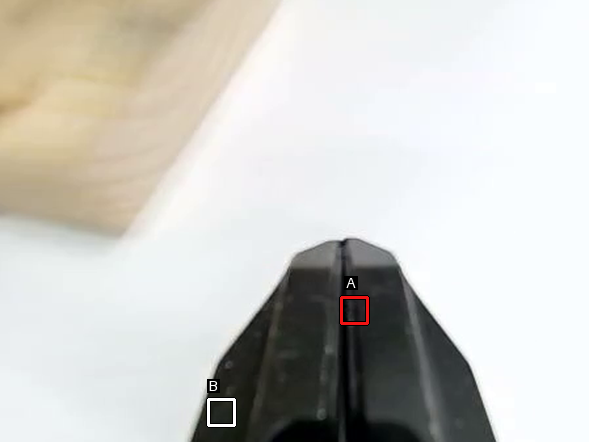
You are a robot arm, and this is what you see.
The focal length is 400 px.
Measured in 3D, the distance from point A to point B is 25 mm.
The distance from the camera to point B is 58 mm.
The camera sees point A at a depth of 65 mm.
